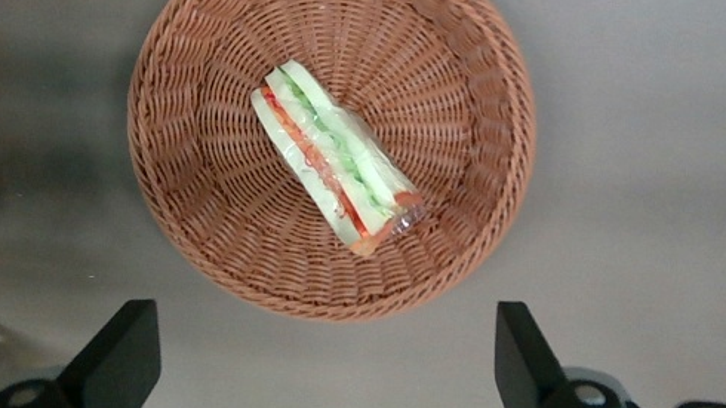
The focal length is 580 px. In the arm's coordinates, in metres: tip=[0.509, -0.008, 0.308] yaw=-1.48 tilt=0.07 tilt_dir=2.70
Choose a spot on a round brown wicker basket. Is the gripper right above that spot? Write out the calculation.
Round brown wicker basket: at (193, 205)
Spot straight below the gripper: (369, 108)
Gap right in the picture ≈ -0.139 m
Gap up in the picture ≈ -0.074 m
Picture right, in the arm's axes = (cos(yaw), sin(yaw)) = (cos(-1.48), sin(-1.48)) = (0.091, -0.996)
Picture up, in the arm's axes = (-sin(yaw), cos(yaw)) = (0.996, 0.091)
Move = gap right × picture right + gap up × picture up = -0.139 × (0.091, -0.996) + (-0.074) × (0.996, 0.091) = (-0.086, 0.132) m
New position = tip + move = (0.509, -0.008) + (-0.086, 0.132) = (0.423, 0.124) m
Distance to move = √((-0.086)² + 0.132²) = 0.158 m
Lined up (within 0.02 m)? 0.158 ≥ 0.02, so no
